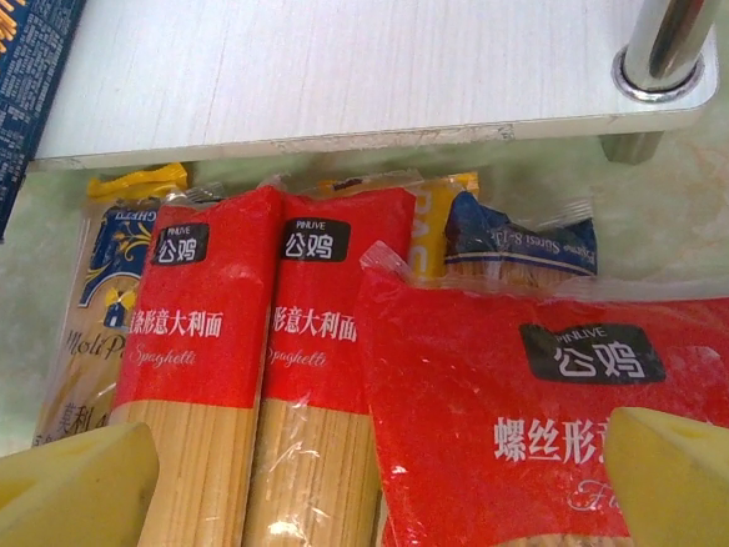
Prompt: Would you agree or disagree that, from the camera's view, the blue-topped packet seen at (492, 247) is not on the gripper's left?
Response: agree

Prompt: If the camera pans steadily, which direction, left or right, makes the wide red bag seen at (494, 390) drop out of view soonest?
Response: left

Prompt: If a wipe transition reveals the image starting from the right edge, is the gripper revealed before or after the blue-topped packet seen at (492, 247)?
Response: after

